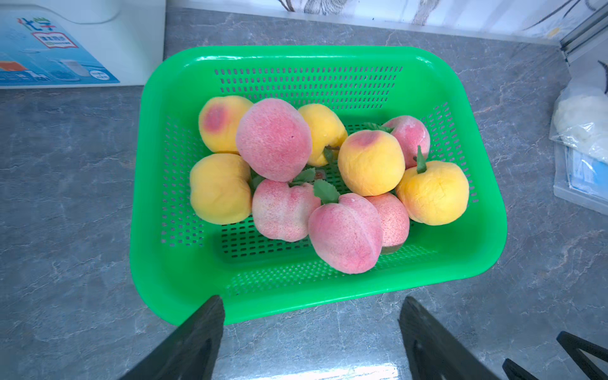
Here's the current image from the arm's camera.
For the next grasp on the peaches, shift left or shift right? right
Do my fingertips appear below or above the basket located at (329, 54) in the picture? below
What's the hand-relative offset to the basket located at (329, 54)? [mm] right by 26 millimeters, up by 108 millimeters, forward by 242 millimeters
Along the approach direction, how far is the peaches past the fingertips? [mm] 156 millimeters
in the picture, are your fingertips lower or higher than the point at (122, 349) higher
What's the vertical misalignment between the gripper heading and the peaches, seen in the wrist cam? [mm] up by 7 millimeters
